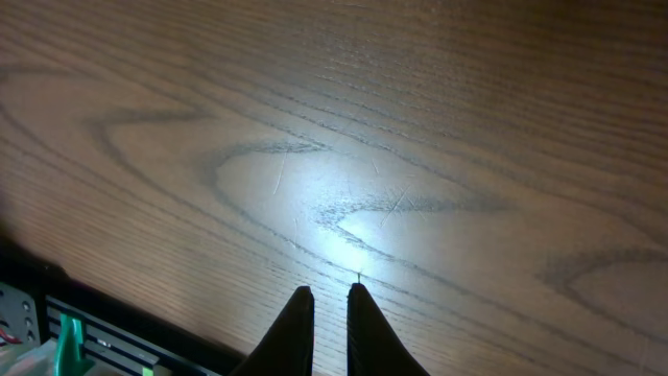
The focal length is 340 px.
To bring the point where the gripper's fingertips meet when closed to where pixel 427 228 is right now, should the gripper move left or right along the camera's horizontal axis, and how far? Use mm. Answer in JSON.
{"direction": "right", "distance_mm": 60}

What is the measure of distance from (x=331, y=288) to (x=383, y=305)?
1.51 inches

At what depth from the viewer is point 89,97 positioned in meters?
0.248

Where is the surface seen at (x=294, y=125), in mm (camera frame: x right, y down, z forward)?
(-22, -38, 211)

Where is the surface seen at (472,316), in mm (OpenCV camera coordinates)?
(92, 85, 220)

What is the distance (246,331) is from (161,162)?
15.2 cm

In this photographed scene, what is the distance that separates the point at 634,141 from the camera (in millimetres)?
165

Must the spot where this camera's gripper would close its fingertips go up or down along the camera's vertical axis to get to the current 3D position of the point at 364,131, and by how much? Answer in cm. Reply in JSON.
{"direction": "up", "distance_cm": 6.8}

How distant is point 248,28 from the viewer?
0.655 feet

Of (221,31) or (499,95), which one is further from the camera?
(221,31)

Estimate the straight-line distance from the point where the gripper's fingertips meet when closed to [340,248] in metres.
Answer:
0.136

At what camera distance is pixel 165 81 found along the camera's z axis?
0.743ft

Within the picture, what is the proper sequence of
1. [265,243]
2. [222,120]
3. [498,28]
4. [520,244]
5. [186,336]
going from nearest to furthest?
[498,28], [520,244], [222,120], [265,243], [186,336]

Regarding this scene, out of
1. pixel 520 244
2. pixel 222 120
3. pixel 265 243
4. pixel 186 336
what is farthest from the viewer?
pixel 186 336

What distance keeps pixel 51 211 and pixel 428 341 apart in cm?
33.5

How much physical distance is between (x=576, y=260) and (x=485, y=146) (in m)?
0.084

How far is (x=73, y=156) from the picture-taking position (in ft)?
0.890

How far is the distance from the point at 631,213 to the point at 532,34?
0.350 ft

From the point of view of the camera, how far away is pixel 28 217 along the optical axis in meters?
0.311

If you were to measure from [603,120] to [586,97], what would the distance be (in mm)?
15

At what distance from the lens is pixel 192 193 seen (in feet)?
0.821

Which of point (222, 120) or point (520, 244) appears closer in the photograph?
point (520, 244)

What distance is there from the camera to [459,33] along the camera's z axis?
17.1 centimetres

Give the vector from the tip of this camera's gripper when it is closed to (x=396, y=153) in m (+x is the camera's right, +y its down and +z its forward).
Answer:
(0.039, -0.055, 0.105)

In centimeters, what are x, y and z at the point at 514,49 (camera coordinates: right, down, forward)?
(9.1, -6.8, 16.7)

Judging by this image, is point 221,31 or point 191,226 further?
point 191,226

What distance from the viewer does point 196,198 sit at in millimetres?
251
